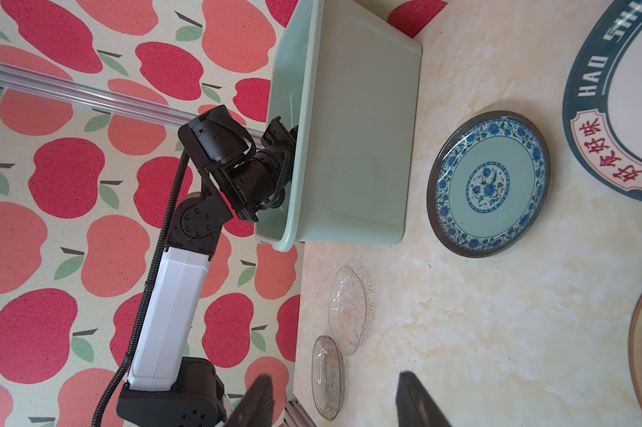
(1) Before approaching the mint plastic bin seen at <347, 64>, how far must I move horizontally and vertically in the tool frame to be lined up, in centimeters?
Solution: 2.4 centimeters to the right, 9.0 centimeters up
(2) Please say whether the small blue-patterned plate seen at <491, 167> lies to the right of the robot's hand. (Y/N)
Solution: Y
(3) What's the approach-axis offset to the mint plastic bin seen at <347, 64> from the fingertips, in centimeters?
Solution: 37.8 centimeters
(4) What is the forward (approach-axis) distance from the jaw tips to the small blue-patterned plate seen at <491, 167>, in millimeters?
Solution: 252 millimeters
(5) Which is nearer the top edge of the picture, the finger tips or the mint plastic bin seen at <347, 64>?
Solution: the mint plastic bin seen at <347, 64>
